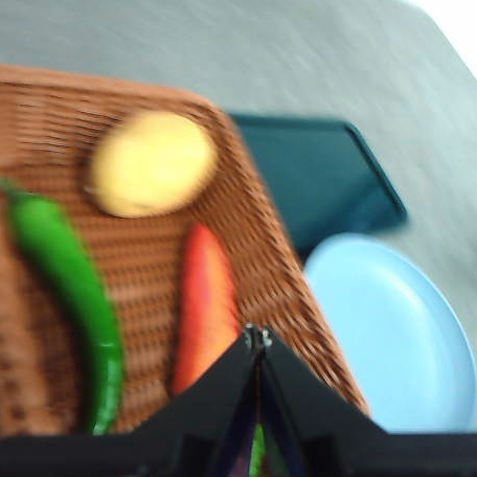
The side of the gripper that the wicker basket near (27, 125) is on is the left.
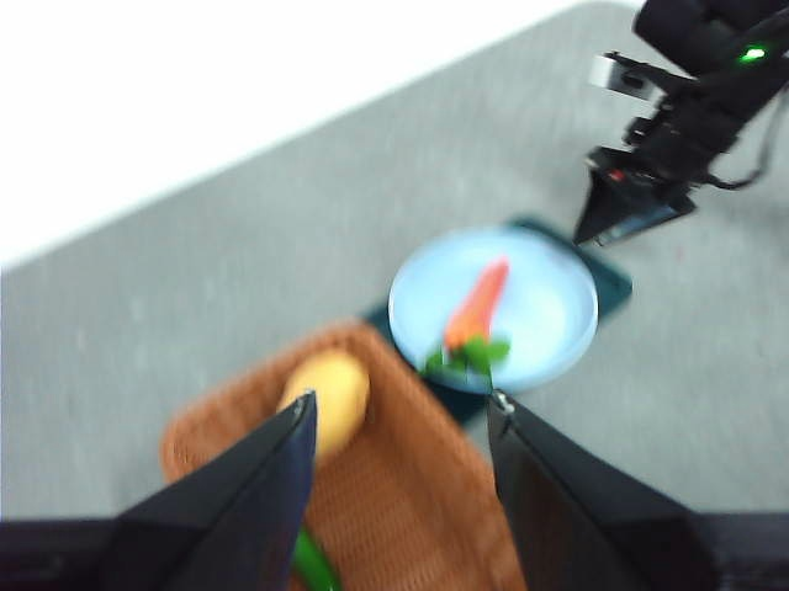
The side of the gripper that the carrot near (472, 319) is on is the right.
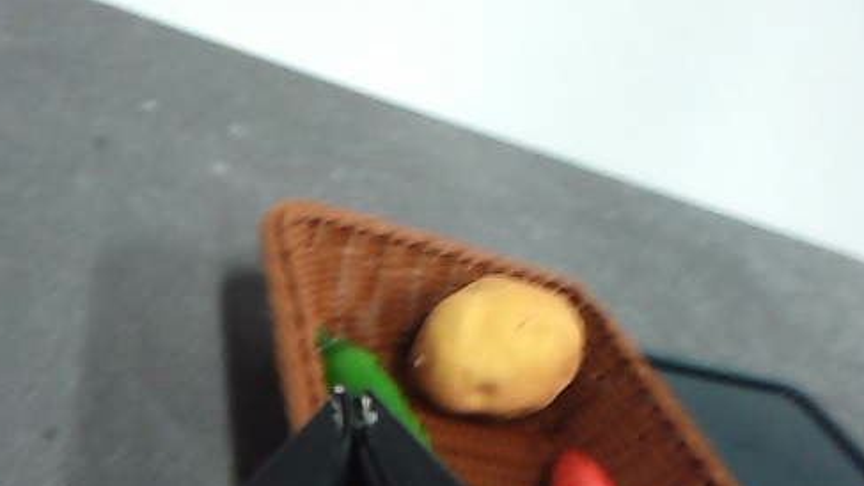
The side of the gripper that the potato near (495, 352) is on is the right.
